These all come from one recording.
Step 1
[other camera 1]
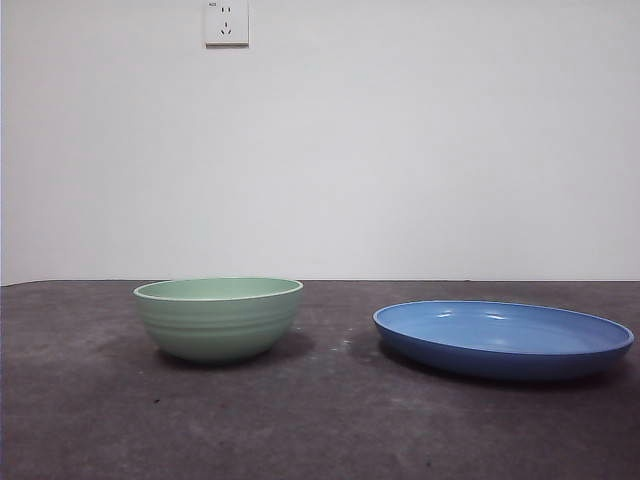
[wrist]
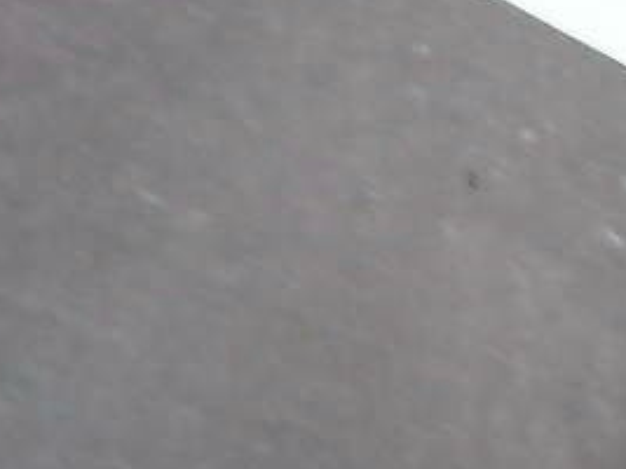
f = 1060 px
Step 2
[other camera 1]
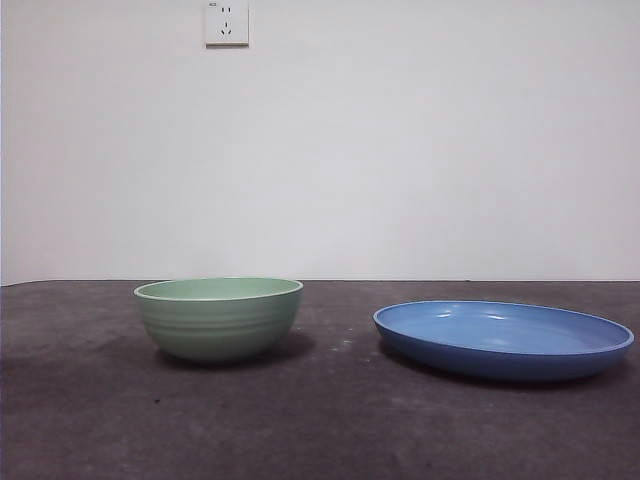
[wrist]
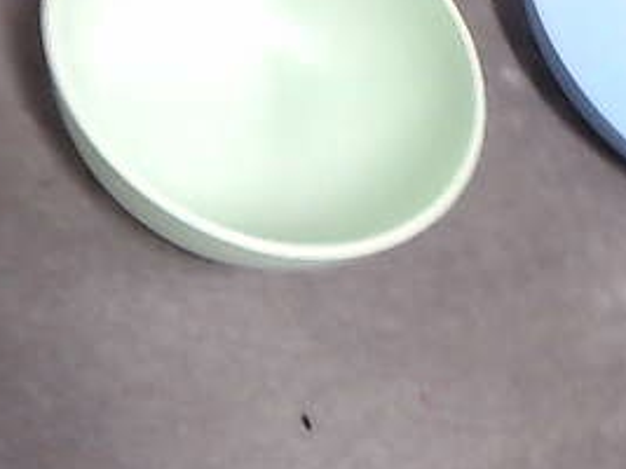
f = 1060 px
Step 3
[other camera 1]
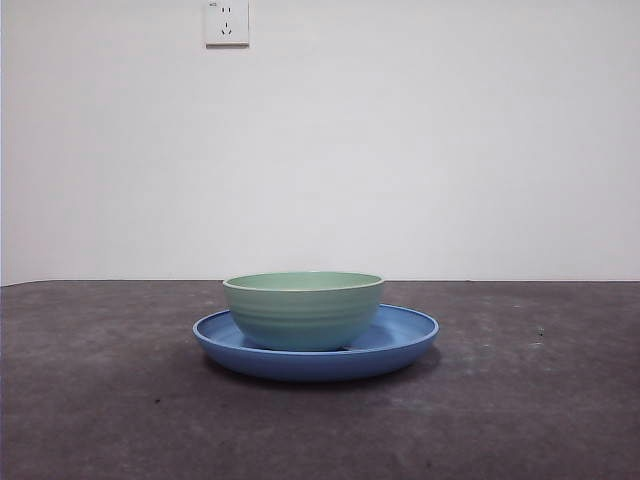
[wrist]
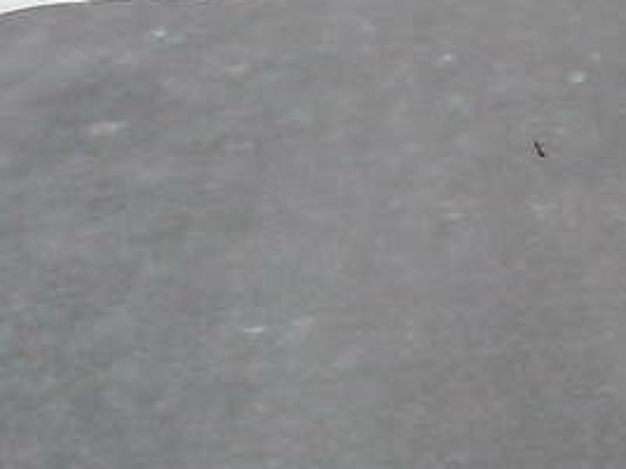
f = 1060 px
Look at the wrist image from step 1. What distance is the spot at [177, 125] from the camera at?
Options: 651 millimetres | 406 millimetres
406 millimetres
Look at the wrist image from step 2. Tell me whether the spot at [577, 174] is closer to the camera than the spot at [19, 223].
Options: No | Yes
No
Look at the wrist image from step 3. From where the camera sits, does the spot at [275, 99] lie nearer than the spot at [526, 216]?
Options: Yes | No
No
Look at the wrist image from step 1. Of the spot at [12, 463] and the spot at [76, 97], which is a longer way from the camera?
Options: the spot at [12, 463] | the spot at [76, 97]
the spot at [76, 97]
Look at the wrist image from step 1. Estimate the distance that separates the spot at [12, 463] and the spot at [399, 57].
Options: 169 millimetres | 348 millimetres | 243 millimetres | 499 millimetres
348 millimetres
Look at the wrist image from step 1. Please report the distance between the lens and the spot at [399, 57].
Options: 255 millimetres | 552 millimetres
552 millimetres
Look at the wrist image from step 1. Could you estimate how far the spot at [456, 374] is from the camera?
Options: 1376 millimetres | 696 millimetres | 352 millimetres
352 millimetres
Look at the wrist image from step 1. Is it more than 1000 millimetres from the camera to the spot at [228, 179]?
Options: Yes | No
No
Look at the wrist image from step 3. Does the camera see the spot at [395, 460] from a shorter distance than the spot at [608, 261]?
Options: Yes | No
Yes
